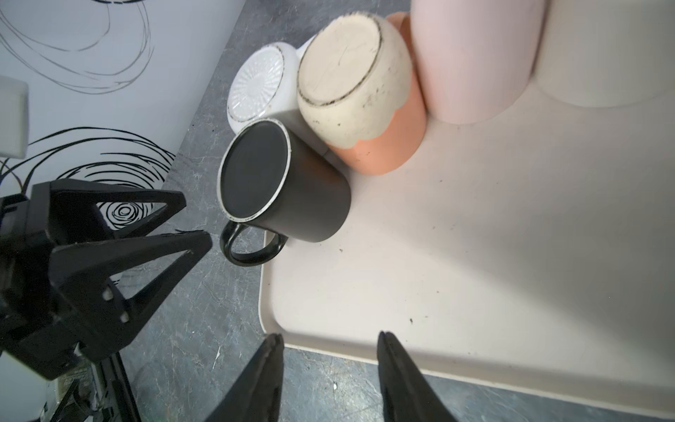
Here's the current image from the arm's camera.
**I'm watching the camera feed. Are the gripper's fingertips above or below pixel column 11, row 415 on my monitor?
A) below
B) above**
B

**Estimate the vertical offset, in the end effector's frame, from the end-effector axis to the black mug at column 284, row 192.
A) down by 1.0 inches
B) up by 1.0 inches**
B

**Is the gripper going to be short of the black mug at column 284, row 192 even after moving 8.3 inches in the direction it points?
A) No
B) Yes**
A

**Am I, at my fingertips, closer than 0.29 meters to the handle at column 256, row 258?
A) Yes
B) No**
A

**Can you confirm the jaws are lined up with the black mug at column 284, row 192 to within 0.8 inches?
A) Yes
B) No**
B

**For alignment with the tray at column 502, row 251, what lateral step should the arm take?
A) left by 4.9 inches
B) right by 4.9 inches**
B

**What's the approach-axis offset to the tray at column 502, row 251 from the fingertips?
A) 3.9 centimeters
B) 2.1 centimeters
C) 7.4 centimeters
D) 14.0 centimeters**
C

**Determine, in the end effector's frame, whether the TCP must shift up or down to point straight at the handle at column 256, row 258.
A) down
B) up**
A

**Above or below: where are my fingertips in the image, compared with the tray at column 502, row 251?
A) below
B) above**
A

